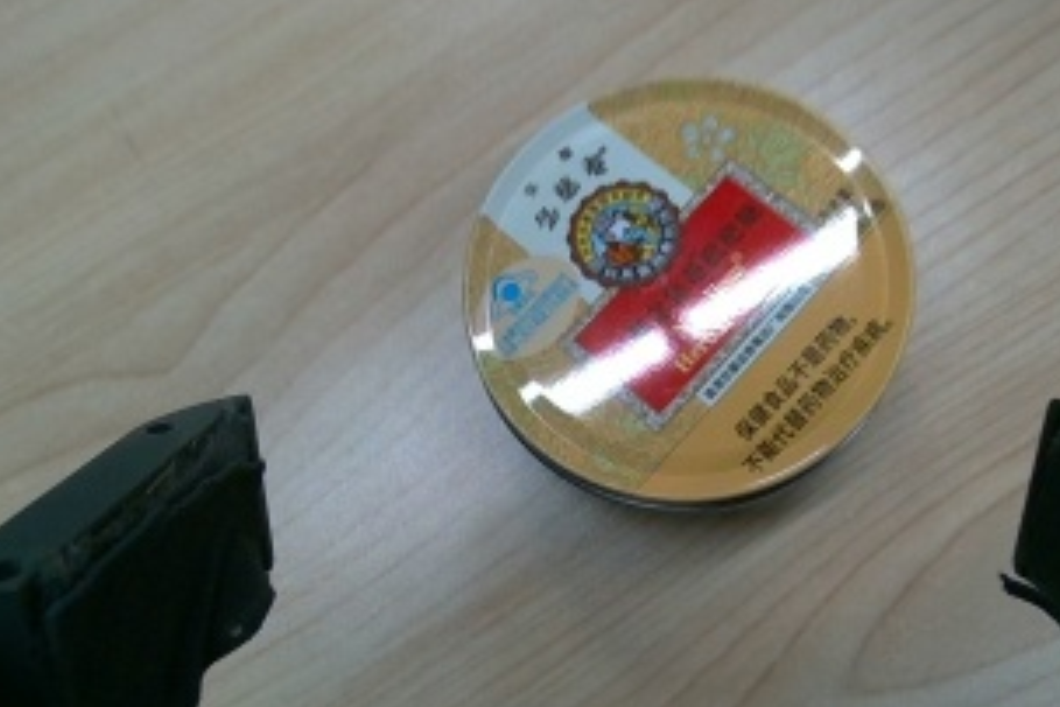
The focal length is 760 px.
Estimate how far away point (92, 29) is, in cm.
17.5
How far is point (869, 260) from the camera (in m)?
0.115
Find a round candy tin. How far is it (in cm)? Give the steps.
Pixel: (690, 278)
Edge pixels: (467, 294), (911, 294)
Span in the image = 911 - 467 = 444 px
True span ≈ 6.8 cm
Distance = focal length × true span / span in the image = 760 × 6.8 / 444 = 11.6 cm
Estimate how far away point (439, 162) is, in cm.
15.5
